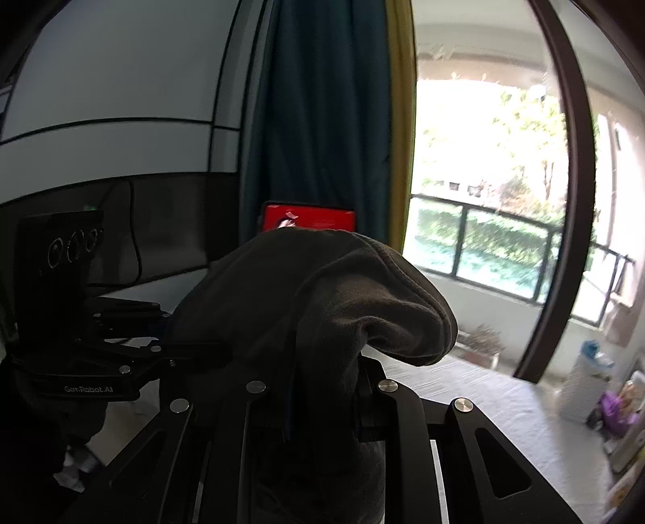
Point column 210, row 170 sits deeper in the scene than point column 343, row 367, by 454 millimeters.
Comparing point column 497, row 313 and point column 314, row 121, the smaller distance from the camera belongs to point column 314, row 121.
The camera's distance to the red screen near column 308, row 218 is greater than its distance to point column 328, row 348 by 506 millimeters.
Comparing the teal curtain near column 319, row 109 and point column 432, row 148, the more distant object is point column 432, row 148.
